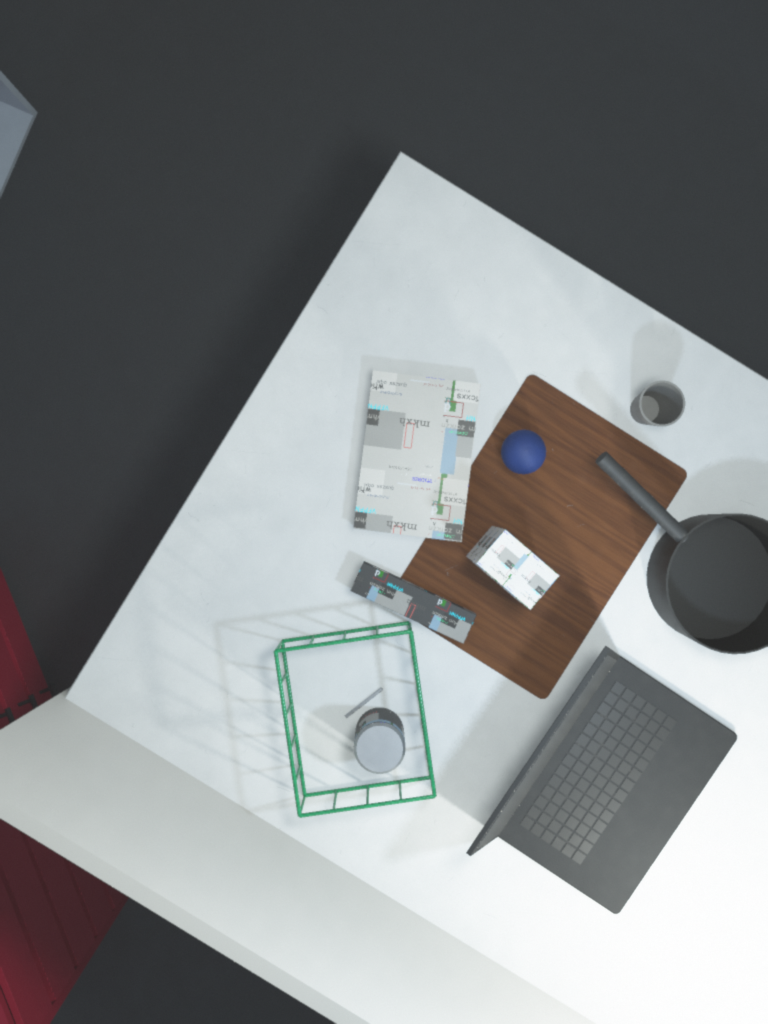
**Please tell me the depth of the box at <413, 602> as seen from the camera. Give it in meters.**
1.48

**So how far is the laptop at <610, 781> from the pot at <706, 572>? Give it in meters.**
0.35

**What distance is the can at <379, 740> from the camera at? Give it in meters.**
1.41

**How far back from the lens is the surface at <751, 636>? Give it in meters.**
1.47

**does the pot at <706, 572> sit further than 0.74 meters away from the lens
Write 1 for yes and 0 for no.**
1

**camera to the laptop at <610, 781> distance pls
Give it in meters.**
1.51

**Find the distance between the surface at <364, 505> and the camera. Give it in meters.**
1.49

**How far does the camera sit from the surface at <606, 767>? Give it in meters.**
1.51

